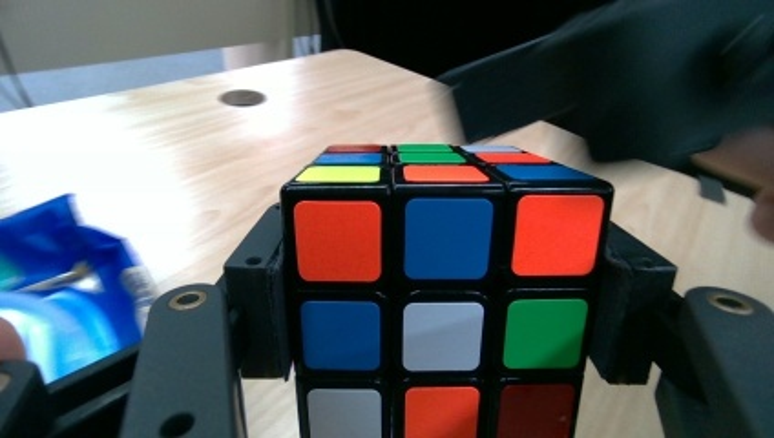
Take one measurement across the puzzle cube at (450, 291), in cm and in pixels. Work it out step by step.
Real span ≈ 5.9 cm
Endpoints: (287, 291), (594, 291)
Apparent span = 594 - 287 = 307 px
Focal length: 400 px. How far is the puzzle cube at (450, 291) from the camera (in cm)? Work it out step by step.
Distance from the camera = focal length · real span / apparent span = 400 · 5.9 / 307 = 7.7 cm
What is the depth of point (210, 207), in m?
0.28
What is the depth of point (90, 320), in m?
0.18
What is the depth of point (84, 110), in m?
0.38
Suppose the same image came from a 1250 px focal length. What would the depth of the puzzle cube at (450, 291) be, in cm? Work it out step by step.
Distance from the camera = focal length · real span / apparent span = 1250 · 5.9 / 307 = 24.0 cm
